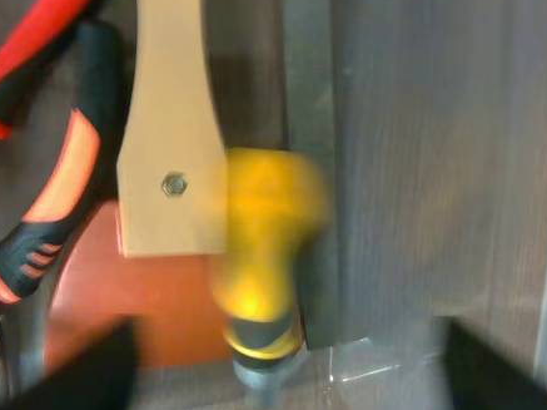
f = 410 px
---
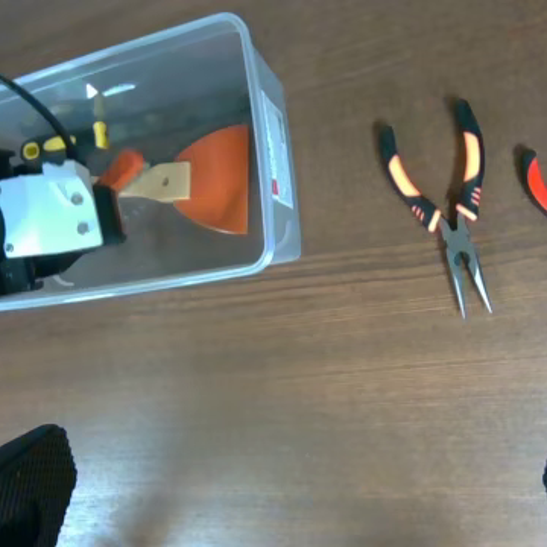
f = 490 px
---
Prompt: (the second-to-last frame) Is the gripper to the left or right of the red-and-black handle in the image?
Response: right

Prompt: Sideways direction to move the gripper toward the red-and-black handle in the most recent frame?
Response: right

